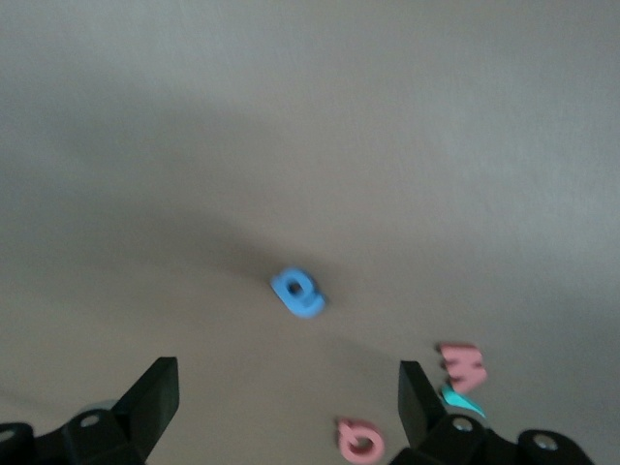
- Tell me the distance from the camera to the surface at (323, 387). Answer in millimetres. No need to be exact.
- approximately 271 millimeters
- How far away from the viewer does the surface at (476, 45) sit in millimetres? No need to be exact.
- approximately 210 millimeters
- What distance separates the surface at (470, 88) from the camera in millimetres? No need to be exact.
- approximately 215 millimeters
